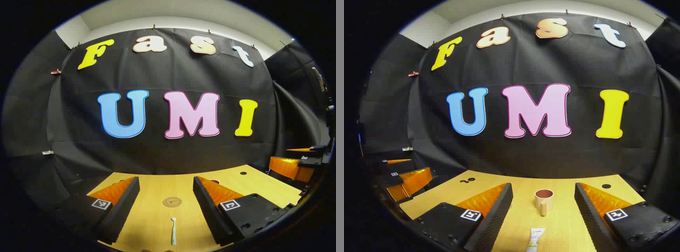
If you measured from the camera, how much farther would the point at (434,127) be than the point at (478,47)? Report lengths in centimetres. Number only. 18.6
how far is it the point at (478,47) to the point at (641,112)
Report lengths in centimetres. Number only. 115.4
what depth is the point at (554,124) at
Report lengths in centimetres. Number only. 62.4
What's the range from the camera to the point at (621,126)? Report lengths in centimetres. Number only. 49.5
